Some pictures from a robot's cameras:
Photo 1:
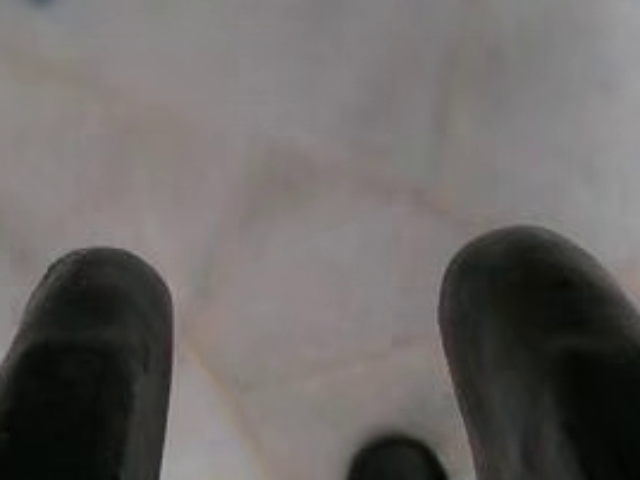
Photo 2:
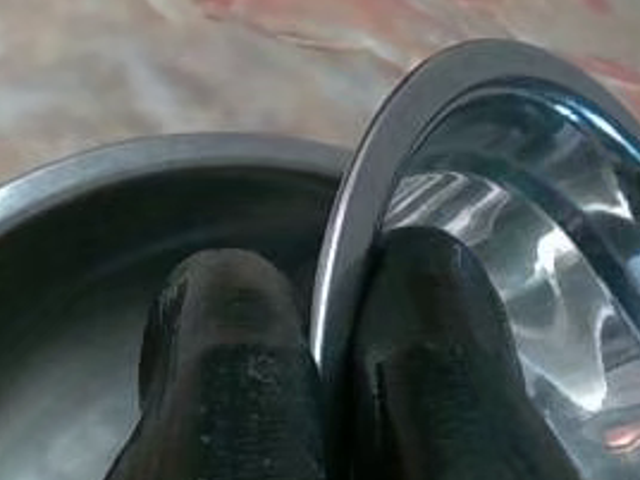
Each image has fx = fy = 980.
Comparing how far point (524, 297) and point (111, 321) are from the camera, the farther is point (524, 297).
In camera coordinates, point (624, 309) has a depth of 19.2 centimeters.
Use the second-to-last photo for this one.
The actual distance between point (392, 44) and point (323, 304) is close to 17.5 centimeters.
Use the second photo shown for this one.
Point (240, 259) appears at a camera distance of 9.8 centimeters.
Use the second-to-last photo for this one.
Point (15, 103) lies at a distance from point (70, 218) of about 8.4 centimeters.
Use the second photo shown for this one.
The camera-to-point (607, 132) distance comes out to 16.5 centimeters.
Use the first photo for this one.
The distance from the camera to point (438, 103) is 63.0 centimeters.
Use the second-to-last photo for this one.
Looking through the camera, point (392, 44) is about 63.1 centimeters away.
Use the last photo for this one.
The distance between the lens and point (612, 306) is 19.1 centimeters.
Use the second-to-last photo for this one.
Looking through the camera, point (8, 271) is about 61.6 centimeters away.
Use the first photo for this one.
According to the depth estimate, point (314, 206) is 62.5 centimeters from the camera.
